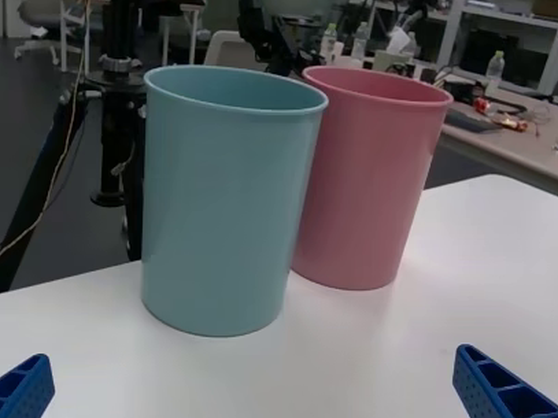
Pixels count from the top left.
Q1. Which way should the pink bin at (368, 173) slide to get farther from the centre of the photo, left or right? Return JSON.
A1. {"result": "right"}

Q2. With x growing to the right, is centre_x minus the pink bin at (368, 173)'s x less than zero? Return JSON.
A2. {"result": "yes"}

